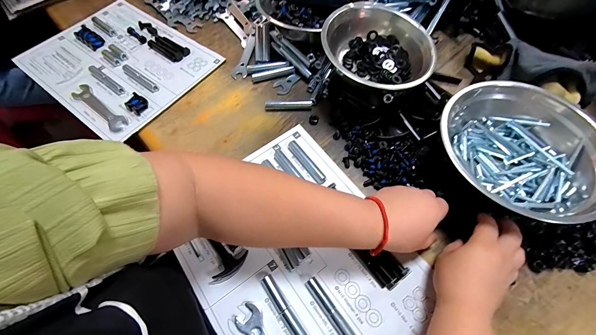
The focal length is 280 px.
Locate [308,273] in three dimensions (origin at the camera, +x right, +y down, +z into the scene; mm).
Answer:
(14, 149, 386)

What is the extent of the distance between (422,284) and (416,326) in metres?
0.052

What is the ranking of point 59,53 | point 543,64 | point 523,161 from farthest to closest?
point 59,53 > point 543,64 > point 523,161

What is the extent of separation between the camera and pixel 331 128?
502mm

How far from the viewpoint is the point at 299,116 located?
20.30 inches

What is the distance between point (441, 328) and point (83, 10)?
1.034 metres

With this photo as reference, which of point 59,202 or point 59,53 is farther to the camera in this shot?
point 59,53

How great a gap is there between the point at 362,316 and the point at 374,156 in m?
0.233

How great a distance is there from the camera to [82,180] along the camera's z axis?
191 millimetres

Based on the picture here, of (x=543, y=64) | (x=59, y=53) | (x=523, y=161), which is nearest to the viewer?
(x=523, y=161)

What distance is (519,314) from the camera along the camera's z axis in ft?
1.178

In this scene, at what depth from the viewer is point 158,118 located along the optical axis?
1.703 feet

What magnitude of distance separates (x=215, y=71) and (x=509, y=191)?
0.555 meters

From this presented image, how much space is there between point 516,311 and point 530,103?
288mm

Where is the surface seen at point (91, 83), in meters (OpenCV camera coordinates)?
(-0.418, -0.171, 0.558)

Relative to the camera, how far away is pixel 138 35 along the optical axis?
0.620 meters

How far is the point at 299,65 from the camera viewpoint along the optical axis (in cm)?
55.8

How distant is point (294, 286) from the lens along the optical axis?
380 millimetres

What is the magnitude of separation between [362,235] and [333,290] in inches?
4.51

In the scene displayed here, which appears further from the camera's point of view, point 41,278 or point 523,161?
point 523,161

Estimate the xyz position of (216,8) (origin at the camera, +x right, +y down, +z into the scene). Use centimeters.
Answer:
(-19.6, -38.5, 66.7)

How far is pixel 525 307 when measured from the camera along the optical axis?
36.3cm

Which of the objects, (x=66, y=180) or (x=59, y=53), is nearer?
(x=66, y=180)
